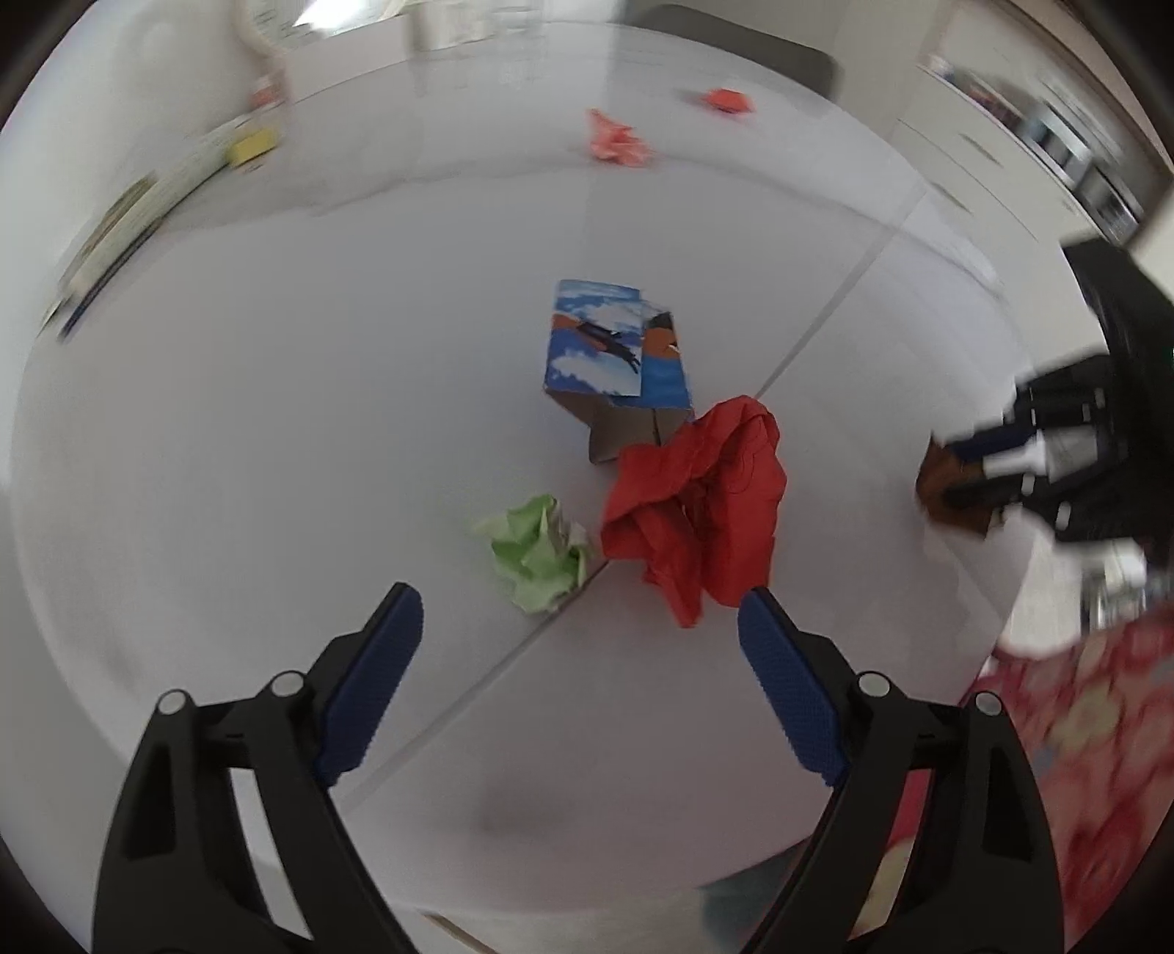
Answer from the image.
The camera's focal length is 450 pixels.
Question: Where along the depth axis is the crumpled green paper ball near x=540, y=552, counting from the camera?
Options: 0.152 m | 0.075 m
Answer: 0.152 m

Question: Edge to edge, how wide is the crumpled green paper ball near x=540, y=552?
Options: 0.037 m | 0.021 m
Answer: 0.037 m

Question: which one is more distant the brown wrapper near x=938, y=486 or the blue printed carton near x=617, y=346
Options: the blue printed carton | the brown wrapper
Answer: the brown wrapper

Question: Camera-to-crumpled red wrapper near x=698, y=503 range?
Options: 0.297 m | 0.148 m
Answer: 0.148 m

